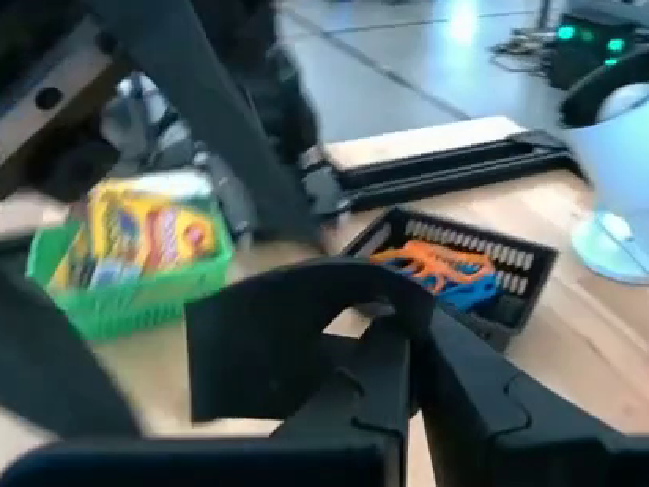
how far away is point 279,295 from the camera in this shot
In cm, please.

10.4

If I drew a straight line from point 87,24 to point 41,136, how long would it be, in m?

0.030

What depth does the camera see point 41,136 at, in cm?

13.4

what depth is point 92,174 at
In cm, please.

15.4

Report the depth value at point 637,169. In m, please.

0.388

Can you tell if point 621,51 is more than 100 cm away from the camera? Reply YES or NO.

YES.

